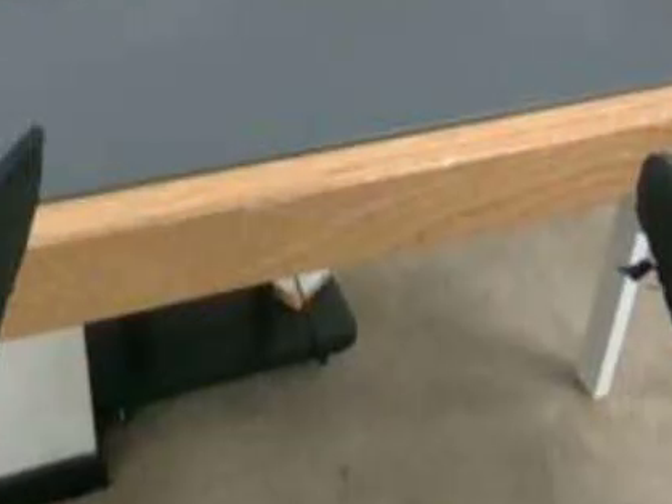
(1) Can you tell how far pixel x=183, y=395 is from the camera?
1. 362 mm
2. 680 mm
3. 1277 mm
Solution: 3
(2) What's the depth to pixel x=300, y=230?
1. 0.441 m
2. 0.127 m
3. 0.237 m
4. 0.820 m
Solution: 3
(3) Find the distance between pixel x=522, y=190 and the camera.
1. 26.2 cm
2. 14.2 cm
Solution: 1
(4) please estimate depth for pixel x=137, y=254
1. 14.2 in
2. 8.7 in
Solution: 2
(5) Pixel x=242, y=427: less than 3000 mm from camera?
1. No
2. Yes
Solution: 2
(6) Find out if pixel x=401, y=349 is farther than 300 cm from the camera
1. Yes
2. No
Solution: 2
